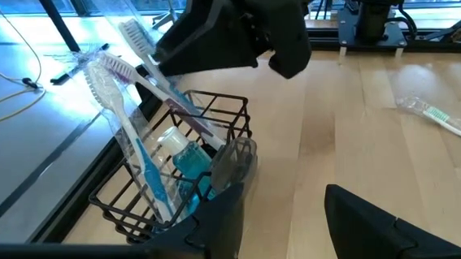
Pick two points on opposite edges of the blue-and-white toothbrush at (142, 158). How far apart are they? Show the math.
Physical span ~ 11.9 cm
Endpoints: (89, 62), (173, 214)
Span in the image = sqrt((173 - 89)**2 + (214 - 62)**2) = 174 px
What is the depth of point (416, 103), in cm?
40.5
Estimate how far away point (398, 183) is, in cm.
30.5
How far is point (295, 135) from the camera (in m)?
0.374
